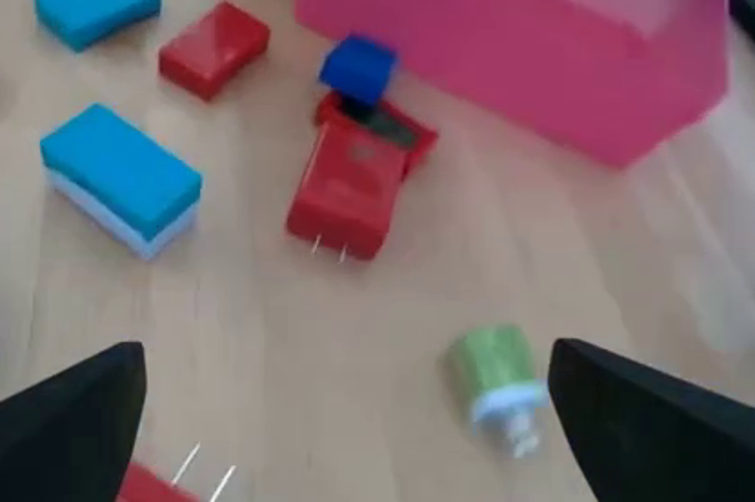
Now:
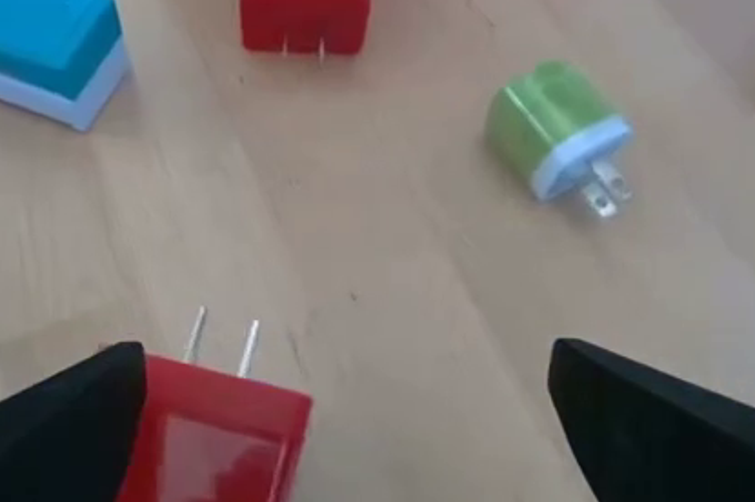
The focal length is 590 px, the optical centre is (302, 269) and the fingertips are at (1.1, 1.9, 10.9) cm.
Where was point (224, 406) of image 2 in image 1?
out of view
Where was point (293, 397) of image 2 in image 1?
out of view
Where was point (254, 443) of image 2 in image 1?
out of view
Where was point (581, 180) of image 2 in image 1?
[506, 420]
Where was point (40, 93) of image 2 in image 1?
[126, 227]
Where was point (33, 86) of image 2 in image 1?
[122, 221]
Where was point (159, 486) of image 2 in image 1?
out of view
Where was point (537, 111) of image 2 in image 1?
[485, 359]
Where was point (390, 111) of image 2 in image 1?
[380, 316]
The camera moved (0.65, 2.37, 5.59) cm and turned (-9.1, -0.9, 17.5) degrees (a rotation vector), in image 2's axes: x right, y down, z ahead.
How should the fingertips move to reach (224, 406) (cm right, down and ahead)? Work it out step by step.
Match in image 1: out of view, so can't triangulate
Depth ≈ 11.4 cm
Right of the camera = (x − centre x) × depth ÷ focal length = (224 − 302) × 11.4 ÷ 590 = -1.5 cm
Down from the camera = (y − centre y) × depth ÷ focal length = (406 − 269) × 11.4 ÷ 590 = 2.6 cm
Offset = (right, down, depth) − fingertips = (-1.5, 2.6, 11.4) − (1.1, 1.9, 10.9) = (-2.6, 0.7, 0.5) cm
Between the fingers? maybe
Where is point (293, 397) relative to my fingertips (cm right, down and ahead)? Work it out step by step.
Match in image 1: out of view, so can't triangulate
Depth ≈ 11.7 cm
Right of the camera = (x − centre x) × depth ÷ focal length = (293 − 302) × 11.7 ÷ 590 = -0.2 cm
Down from the camera = (y − centre y) × depth ÷ focal length = (397 − 269) × 11.7 ÷ 590 = 2.5 cm
Offset = (right, down, depth) − fingertips = (-0.2, 2.5, 11.7) − (1.1, 1.9, 10.9) = (-1.3, 0.6, 0.8) cm
Between the fingers? yes
